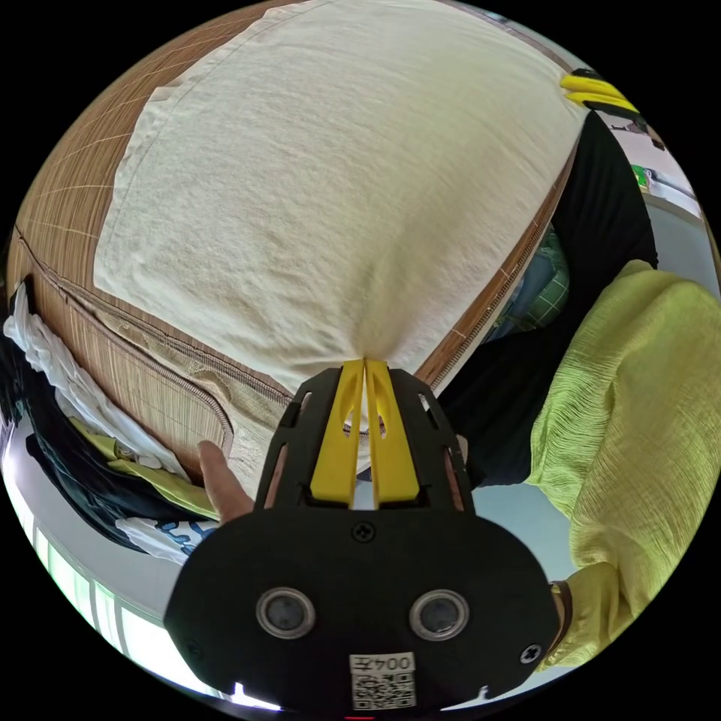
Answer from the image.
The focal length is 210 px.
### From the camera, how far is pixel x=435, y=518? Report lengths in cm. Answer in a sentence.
The camera sees pixel x=435, y=518 at a depth of 4.9 centimetres.

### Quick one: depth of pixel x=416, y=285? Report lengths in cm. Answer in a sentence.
The depth of pixel x=416, y=285 is 19.5 centimetres.

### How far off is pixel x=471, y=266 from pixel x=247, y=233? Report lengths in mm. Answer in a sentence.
Going straight from pixel x=247, y=233 to pixel x=471, y=266 covers 230 millimetres.

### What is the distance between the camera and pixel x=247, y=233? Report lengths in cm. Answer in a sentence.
Seen from the camera, pixel x=247, y=233 lies at a depth of 17.1 centimetres.

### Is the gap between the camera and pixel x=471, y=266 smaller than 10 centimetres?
No.

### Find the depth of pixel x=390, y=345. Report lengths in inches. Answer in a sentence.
In this image, the depth of pixel x=390, y=345 is roughly 8.9 inches.

